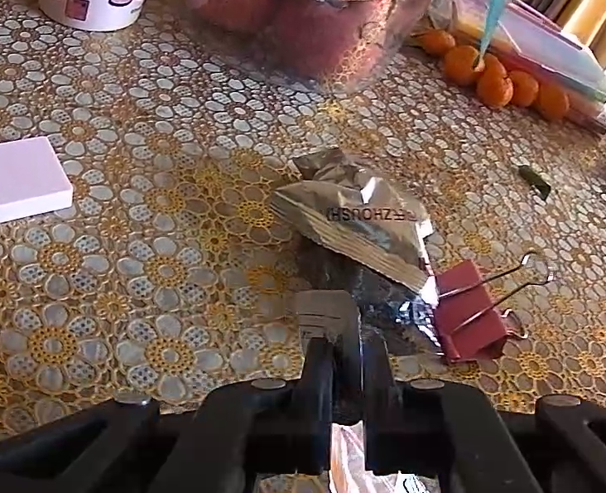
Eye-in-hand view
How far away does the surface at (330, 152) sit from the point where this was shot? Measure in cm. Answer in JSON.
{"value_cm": 32.6}
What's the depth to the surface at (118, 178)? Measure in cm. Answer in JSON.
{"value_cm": 30.4}
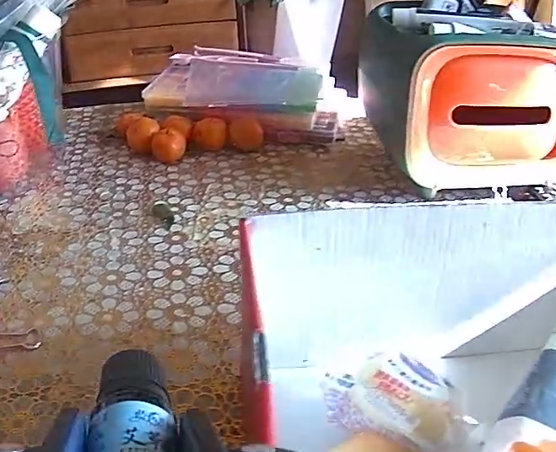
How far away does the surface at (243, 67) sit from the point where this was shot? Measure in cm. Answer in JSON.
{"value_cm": 68.2}
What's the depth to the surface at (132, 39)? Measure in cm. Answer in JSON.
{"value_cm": 168.6}
